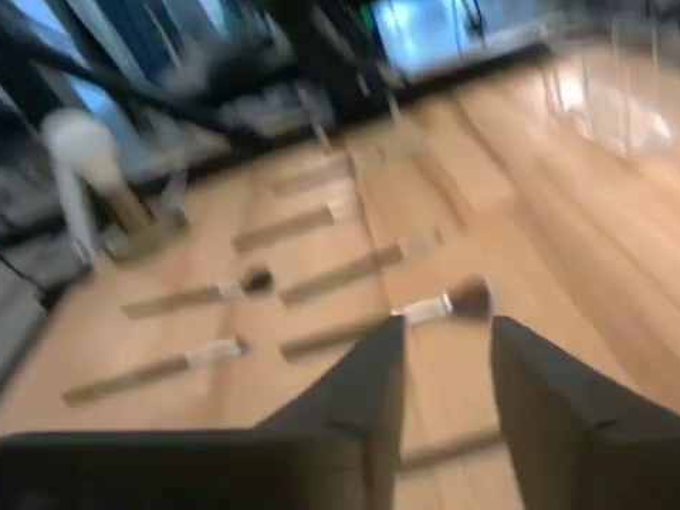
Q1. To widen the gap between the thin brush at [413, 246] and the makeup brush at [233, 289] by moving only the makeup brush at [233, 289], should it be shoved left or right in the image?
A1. left

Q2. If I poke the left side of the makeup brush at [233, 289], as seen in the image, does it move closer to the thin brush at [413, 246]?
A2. yes

